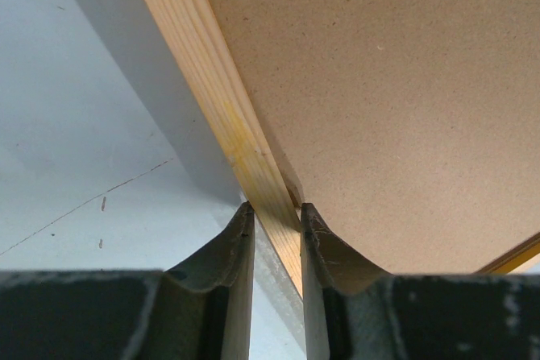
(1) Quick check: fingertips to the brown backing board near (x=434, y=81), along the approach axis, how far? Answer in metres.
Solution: 0.042 m.
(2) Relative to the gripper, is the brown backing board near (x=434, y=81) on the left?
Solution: No.
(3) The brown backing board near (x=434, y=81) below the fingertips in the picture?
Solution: No.
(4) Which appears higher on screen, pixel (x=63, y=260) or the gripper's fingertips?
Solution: The gripper's fingertips.
